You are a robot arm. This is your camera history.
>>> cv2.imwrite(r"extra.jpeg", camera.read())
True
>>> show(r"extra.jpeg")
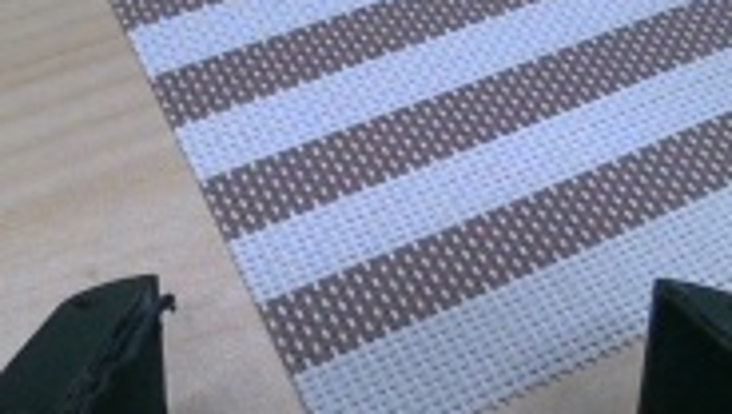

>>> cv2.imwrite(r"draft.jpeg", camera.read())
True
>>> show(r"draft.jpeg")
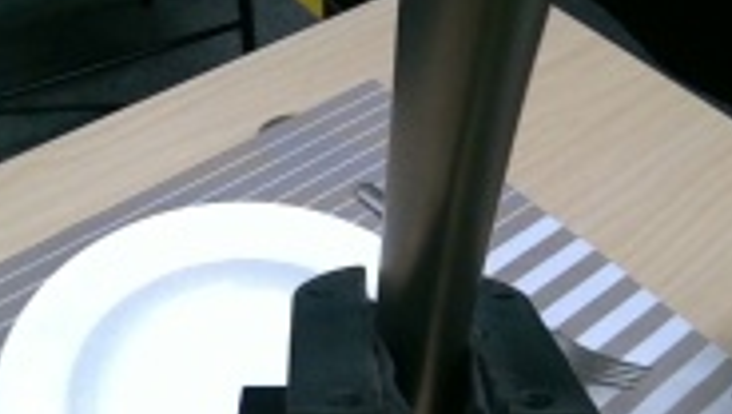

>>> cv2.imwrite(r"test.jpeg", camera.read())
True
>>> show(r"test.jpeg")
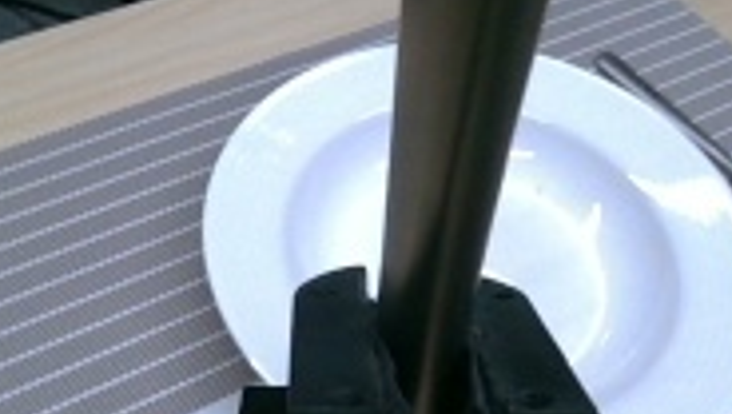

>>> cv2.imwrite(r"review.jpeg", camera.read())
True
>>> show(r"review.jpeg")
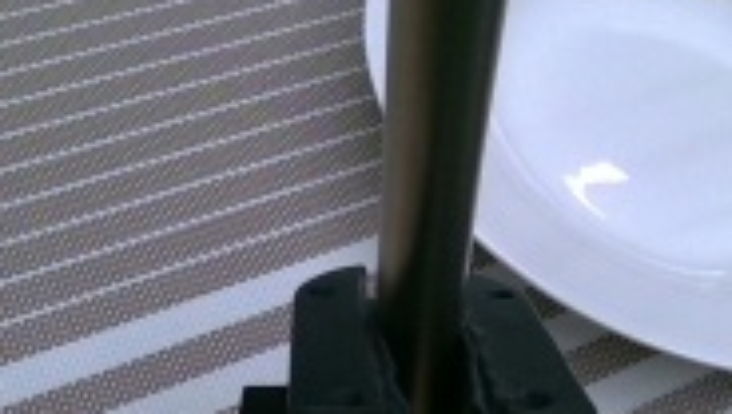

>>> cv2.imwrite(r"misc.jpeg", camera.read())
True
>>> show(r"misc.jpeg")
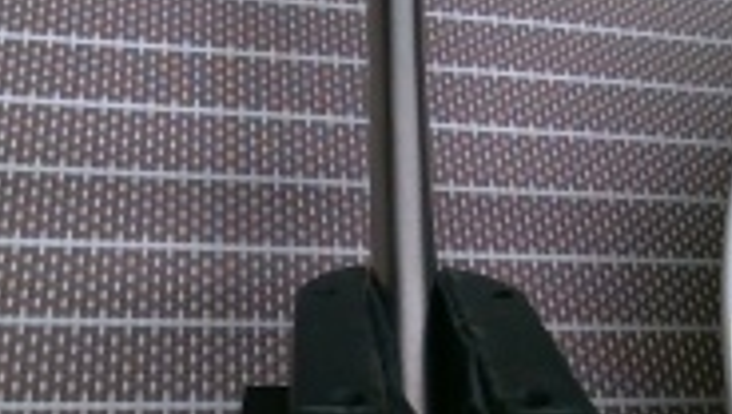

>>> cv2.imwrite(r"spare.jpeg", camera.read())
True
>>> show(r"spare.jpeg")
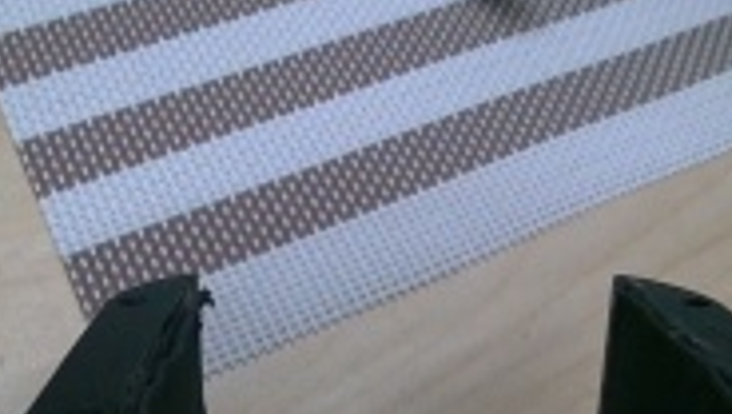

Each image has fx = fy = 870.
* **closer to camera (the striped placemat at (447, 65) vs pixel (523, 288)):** Pixel (523, 288).
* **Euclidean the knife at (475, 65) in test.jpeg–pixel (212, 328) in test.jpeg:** 27.2 cm.
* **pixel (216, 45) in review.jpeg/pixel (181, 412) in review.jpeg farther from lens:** Pixel (216, 45) in review.jpeg.
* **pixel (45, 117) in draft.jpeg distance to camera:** 141.4 cm.
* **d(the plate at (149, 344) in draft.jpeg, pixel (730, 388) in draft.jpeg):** 29.0 cm.
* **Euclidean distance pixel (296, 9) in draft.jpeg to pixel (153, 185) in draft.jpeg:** 131.0 cm.
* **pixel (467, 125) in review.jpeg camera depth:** 7.3 cm.
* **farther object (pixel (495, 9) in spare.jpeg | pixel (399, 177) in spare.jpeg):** Pixel (495, 9) in spare.jpeg.
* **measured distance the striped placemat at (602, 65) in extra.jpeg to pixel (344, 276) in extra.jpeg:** 5.8 cm.
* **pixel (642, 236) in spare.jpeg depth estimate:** 14.5 cm.
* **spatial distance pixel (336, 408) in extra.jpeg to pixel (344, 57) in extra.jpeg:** 6.1 cm.
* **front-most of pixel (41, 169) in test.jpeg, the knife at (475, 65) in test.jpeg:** The knife at (475, 65) in test.jpeg.
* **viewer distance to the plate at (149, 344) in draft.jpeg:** 39.9 cm.
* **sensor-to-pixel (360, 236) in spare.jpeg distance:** 13.7 cm.
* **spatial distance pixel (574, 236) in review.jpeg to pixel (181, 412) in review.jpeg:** 11.7 cm.
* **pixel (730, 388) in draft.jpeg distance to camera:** 43.5 cm.
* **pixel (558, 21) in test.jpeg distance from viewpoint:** 47.2 cm.
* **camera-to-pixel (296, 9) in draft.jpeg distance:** 174.7 cm.
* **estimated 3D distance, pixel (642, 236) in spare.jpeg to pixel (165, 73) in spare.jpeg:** 8.5 cm.
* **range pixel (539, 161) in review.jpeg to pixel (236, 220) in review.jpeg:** 9.6 cm.
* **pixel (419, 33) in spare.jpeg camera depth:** 16.3 cm.
